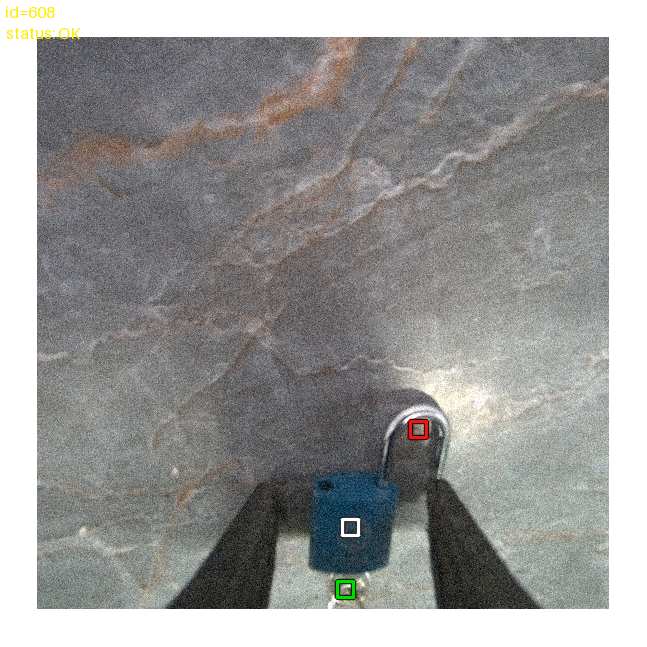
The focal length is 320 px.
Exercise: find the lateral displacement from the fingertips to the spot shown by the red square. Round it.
1 inch right
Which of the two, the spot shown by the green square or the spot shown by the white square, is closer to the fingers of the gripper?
the spot shown by the white square
